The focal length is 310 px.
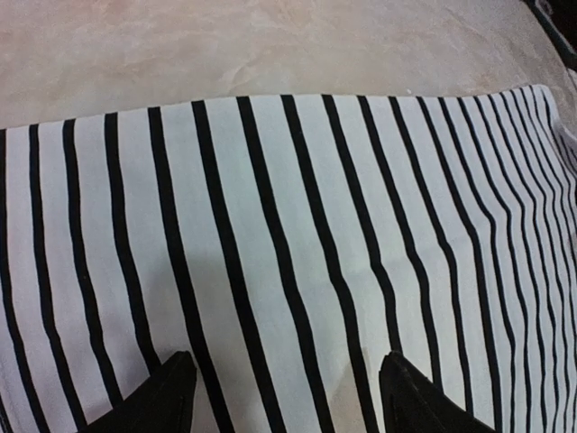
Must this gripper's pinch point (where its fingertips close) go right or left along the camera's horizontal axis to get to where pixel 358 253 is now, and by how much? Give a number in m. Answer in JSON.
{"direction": "right", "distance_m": 0.029}

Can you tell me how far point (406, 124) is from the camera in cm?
14.4

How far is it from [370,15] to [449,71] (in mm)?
63

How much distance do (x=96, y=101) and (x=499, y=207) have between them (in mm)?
214

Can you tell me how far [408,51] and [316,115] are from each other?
0.289 ft

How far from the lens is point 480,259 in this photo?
13.7 cm

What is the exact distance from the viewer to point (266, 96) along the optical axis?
12.9 cm

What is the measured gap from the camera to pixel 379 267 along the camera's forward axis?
122mm

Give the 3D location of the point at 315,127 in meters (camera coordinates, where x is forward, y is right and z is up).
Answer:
(0.130, 0.013, 0.037)

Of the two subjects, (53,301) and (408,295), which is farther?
(408,295)

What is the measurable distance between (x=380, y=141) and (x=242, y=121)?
0.064 metres

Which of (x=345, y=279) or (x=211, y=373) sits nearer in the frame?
(x=211, y=373)

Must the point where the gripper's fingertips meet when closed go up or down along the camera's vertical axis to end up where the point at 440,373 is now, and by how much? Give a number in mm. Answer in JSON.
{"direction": "down", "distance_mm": 23}

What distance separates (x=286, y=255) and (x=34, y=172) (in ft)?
0.361

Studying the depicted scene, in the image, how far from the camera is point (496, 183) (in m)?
0.153

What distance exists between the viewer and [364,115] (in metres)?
0.139

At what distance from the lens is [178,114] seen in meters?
0.117

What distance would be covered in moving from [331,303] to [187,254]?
57 millimetres

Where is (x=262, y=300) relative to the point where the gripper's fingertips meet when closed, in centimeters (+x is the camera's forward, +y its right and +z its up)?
(1.5, -0.9, 2.0)

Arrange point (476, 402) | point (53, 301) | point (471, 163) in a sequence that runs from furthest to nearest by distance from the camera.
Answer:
point (471, 163) → point (476, 402) → point (53, 301)

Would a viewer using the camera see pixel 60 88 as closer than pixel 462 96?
Yes

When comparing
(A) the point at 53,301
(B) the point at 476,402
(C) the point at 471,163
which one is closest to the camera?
(A) the point at 53,301

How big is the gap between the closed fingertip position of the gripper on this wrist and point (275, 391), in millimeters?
17

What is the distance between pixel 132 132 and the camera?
0.364 feet

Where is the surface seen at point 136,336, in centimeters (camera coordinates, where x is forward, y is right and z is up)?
(9.4, -5.3, -4.4)

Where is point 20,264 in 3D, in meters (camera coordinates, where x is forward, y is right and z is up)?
(0.087, -0.104, -0.021)

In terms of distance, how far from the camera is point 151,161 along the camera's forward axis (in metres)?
0.110
